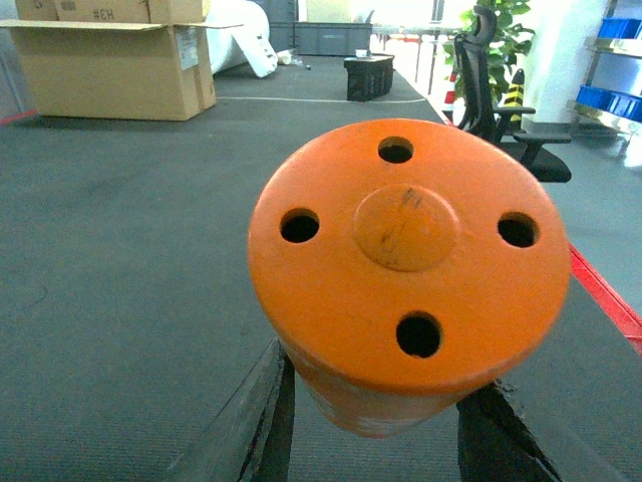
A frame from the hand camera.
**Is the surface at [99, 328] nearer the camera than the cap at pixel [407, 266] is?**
No.

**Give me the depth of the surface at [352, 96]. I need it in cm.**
143.2 cm.

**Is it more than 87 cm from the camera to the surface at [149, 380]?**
No.

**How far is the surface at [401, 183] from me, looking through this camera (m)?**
0.066 m.

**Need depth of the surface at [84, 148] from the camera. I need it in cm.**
93.7 cm.

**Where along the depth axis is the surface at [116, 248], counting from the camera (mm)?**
551 mm.

